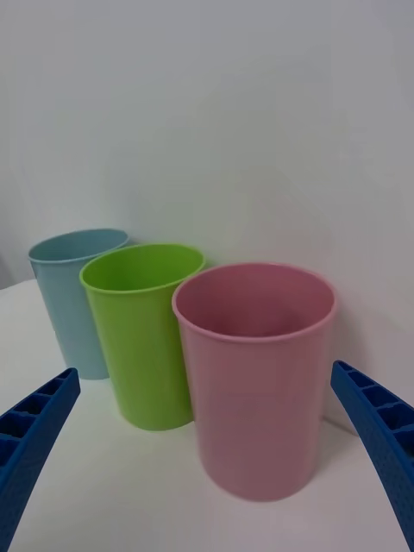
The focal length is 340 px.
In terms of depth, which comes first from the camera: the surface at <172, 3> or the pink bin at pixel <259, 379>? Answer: pink bin at pixel <259, 379>
